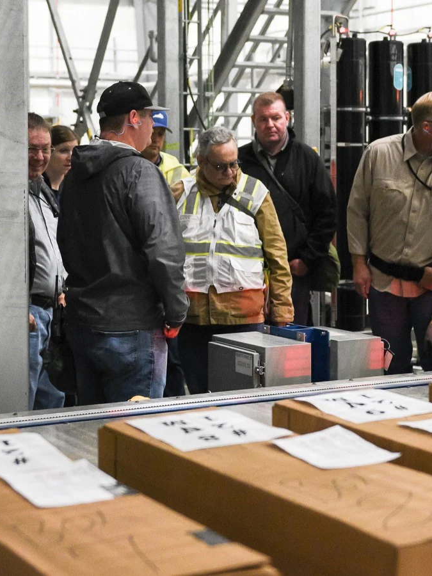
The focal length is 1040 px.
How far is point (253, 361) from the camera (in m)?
2.777
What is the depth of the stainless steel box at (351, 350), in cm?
285.9
